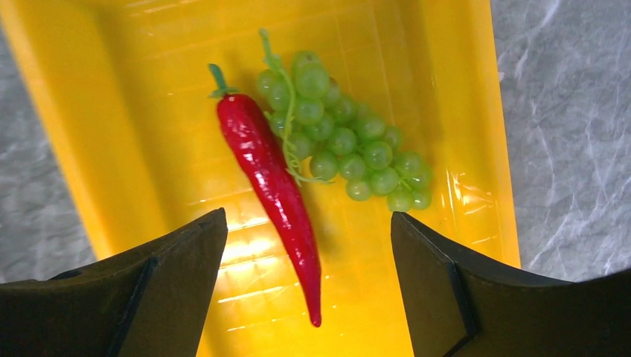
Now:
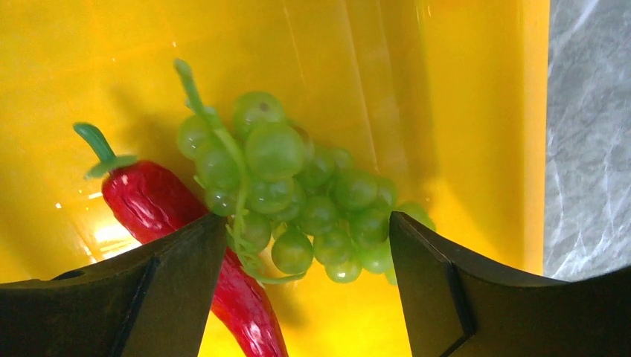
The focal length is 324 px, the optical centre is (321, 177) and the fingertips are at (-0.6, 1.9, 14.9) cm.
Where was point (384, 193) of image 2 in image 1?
[392, 134]
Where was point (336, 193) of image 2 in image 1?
[357, 130]
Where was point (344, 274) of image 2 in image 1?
[359, 193]
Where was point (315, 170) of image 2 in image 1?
[342, 108]
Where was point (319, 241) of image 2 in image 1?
[342, 160]
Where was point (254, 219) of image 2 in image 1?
[300, 134]
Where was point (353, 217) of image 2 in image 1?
[367, 145]
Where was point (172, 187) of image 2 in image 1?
[257, 111]
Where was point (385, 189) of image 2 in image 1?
[393, 132]
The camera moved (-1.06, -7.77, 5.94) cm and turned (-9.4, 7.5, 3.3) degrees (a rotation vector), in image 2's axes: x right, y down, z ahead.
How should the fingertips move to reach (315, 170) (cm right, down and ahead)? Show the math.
Same point in image 1: (342, 108)
Lens distortion: small
Corrected for the turn = (342, 108) rotated by (9.4, -7.5, -3.3) degrees = (294, 50)
Shift in y = 50 - 170 = -120 px
Pixels from centre = 50 - 177 = -127 px
Depth = (focal length × move down - pixels from centre × move ahead) / shift = (324 × (-7.77) - (-127) × 5.94) / (-120) = (-2517.48 - (-754.38)) / (-120) = -1763.1 / (-120) = 14.7 cm
Right of the camera = (x - centre x) × depth / focal length = (315 - 321) × 14.7 / 324 = -0.3 cm
Down from the camera = (y - centre y) × depth / focal length = (170 - 177) × 14.7 / 324 = -0.3 cm
Offset = (right, down, depth) - fingertips = (-0.3, -0.3, 14.7) - (-0.6, 1.9, 14.9) = (0.3, -2.2, -0.2) cm
Is that point where the fingertips would close? no
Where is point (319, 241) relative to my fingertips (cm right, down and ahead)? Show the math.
Same point in image 1: (342, 160)
Lens distortion: small
Corrected for the turn = (342, 160) rotated by (9.4, -7.5, -3.3) degrees = (297, 106)
Shift in y = 106 - 241 = -135 px
Pixels from centre = 106 - 177 = -71 px
Depth = (focal length × move down - pixels from centre × move ahead) / shift = (324 × (-7.77) - (-71) × 5.94) / (-135) = (-2517.48 - (-421.74)) / (-135) = -2095.74 / (-135) = 15.5 cm
Right of the camera = (x - centre x) × depth / focal length = (319 - 321) × 15.5 / 324 = -0.1 cm
Down from the camera = (y - centre y) × depth / focal length = (241 - 177) × 15.5 / 324 = 3.1 cm
Offset = (right, down, depth) - fingertips = (-0.1, 3.1, 15.5) - (-0.6, 1.9, 14.9) = (0.5, 1.2, 0.6) cm
Is that point where the fingertips would close? maybe
